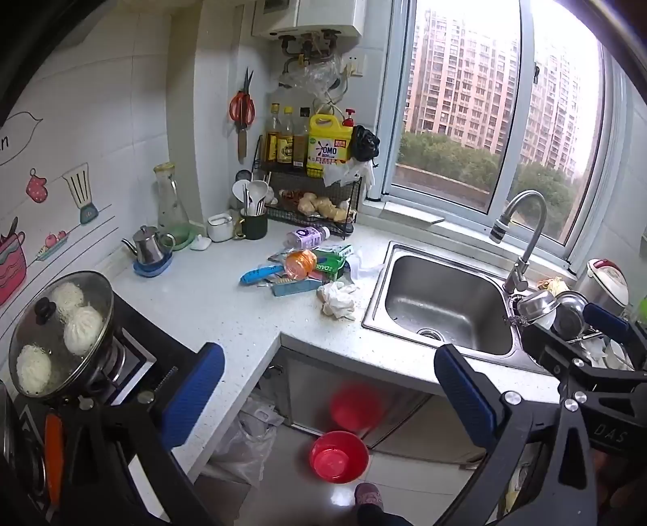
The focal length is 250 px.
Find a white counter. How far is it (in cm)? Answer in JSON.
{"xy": [210, 296], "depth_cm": 53.2}
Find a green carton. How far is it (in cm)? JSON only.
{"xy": [333, 262], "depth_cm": 59.6}
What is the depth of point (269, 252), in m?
0.692
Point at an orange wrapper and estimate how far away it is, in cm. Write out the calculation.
Position in the image: (300, 262)
Opposite edges: (284, 266), (316, 262)
Apparent span = √((316 − 284)² + (266 − 262)²) = 32 px
Physical span ≈ 7.2 cm
Depth = focal length × physical span / apparent span = 250 × 7.2 / 32 = 56.2 cm
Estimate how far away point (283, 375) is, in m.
0.609
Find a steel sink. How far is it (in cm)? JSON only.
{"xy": [445, 308], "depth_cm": 81.8}
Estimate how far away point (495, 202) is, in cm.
74.1
